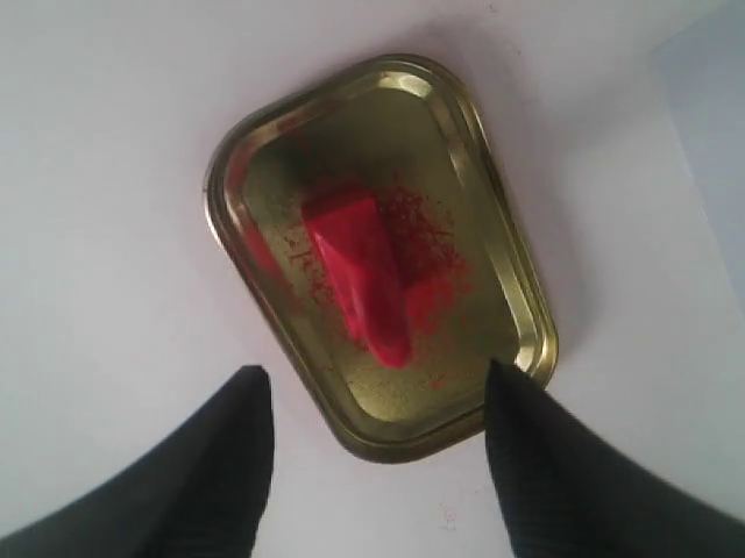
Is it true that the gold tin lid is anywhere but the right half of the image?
no

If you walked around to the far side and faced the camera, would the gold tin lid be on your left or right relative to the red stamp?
left

